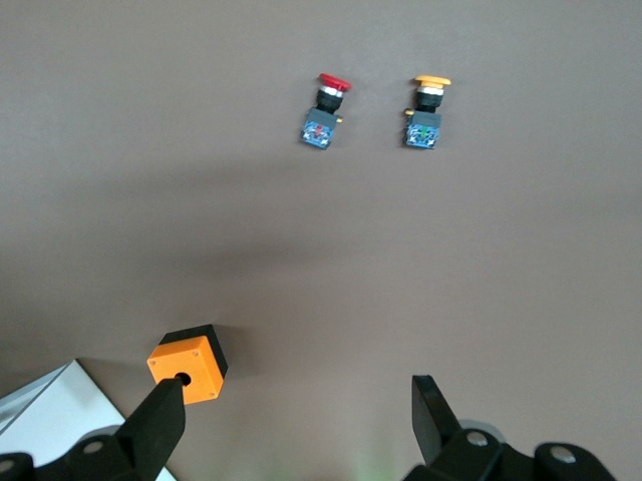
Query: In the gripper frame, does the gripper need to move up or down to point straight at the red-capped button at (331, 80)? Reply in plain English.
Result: In gripper coordinates, pointing straight at the red-capped button at (331, 80) requires the gripper to move up.
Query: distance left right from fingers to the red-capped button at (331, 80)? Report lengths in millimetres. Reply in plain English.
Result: The side offset from the fingertips to the red-capped button at (331, 80) works out to 22 millimetres right.
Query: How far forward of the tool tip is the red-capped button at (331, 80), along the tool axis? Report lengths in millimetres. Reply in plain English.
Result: For the fingertips to be even with the red-capped button at (331, 80), the arm must advance 279 millimetres.
